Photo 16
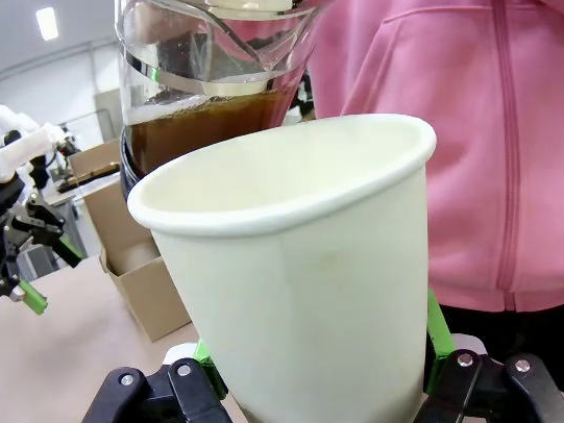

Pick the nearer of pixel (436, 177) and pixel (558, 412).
Pixel (558, 412)
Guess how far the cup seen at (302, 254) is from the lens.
69 millimetres
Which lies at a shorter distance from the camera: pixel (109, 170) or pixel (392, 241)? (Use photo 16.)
Pixel (392, 241)
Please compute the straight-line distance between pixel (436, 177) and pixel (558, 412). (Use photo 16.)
236 millimetres
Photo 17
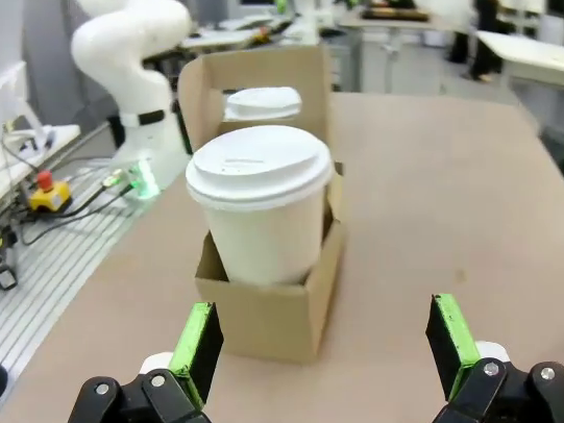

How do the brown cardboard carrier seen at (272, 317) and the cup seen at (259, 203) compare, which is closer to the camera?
The cup
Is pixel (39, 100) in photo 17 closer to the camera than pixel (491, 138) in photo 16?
No
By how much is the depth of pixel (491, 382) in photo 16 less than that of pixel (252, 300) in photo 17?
169 millimetres
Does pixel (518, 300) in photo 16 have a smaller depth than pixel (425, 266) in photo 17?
Yes
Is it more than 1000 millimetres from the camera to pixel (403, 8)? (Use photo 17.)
Yes
